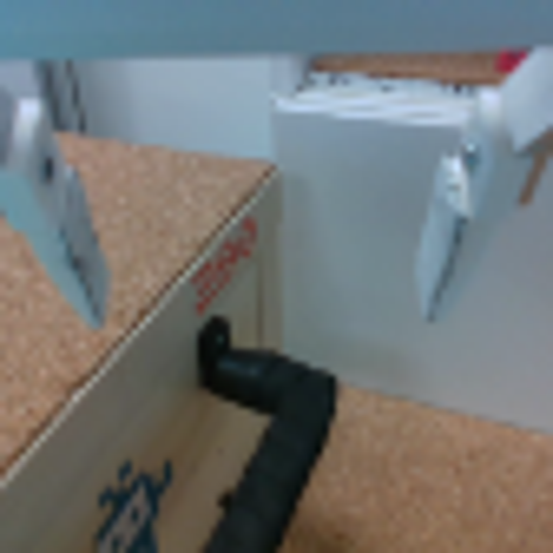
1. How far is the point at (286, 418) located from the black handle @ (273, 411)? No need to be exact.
25 millimeters
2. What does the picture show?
A gripper's two metal fingers are open above a cork-topped box with a black handle on its side, with a white box-like object behind it.
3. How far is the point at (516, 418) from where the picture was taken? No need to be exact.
543 millimeters
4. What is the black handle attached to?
The side of the cork-topped box
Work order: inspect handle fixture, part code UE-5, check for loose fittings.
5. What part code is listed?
UE-5
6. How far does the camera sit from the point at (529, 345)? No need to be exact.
514 millimeters
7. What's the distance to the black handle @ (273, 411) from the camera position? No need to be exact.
357 millimeters
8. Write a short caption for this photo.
A robot gripper reaches toward a black handle.
